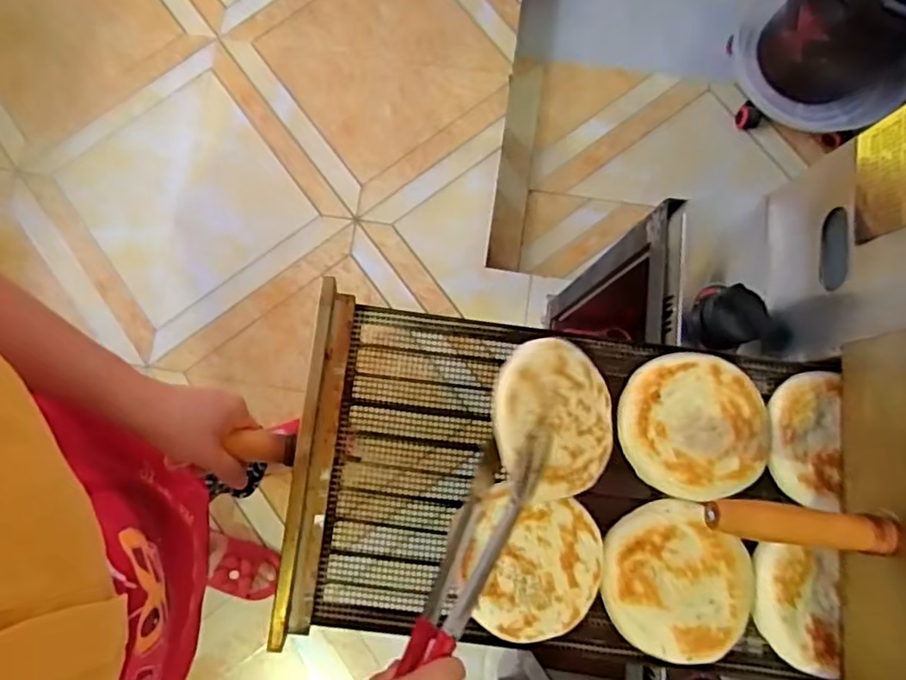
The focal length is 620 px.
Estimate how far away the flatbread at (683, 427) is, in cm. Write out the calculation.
Edge pixels: (615, 427), (770, 427)
True span ≈ 13.5 cm
Span in pixels = 770 - 615 = 155 px
Depth = focal length · true span / span in pixels = 620 · 13.5 / 155 = 54.0 cm
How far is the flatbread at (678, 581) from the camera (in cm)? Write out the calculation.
Edge pixels: (677, 500), (677, 664)
True span ≈ 13.7 cm
Span in pixels = 664 - 500 = 164 px
Depth = focal length · true span / span in pixels = 620 · 13.7 / 164 = 51.8 cm
